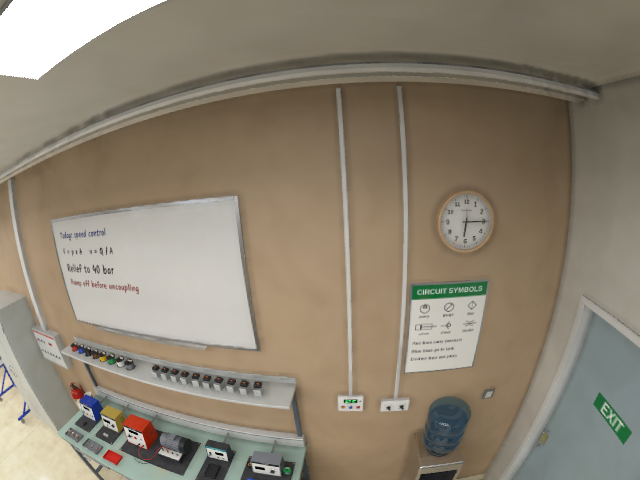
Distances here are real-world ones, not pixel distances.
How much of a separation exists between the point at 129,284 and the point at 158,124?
1.038 meters

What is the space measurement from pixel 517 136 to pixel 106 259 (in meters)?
2.560

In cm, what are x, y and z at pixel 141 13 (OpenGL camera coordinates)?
(-35.5, 45.0, -36.7)

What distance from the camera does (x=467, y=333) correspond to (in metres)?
1.400

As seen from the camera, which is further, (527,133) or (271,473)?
(271,473)

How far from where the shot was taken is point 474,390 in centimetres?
150.0

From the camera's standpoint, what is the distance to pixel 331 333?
4.922 feet

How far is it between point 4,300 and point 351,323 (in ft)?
12.213

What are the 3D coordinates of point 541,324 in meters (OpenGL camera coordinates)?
(1.352, -0.516, -1.341)

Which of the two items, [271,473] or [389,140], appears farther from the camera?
[271,473]

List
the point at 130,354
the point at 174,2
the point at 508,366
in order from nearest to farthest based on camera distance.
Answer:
the point at 174,2, the point at 508,366, the point at 130,354

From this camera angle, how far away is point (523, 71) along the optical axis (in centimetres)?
87.7

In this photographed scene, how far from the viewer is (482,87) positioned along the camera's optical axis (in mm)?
1099

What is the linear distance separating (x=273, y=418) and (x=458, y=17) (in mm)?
2323

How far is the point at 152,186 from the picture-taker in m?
1.424

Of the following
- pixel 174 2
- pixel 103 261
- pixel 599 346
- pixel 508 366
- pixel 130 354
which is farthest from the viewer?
pixel 130 354

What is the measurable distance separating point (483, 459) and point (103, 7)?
3.225 metres

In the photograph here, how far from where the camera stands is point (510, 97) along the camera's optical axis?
3.563ft

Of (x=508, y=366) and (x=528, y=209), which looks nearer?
(x=528, y=209)

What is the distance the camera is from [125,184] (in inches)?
56.88

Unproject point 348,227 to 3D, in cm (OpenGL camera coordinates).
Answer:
(13.3, 5.8, -133.8)

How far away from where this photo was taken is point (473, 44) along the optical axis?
0.731 m

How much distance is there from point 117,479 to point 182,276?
2.658 m
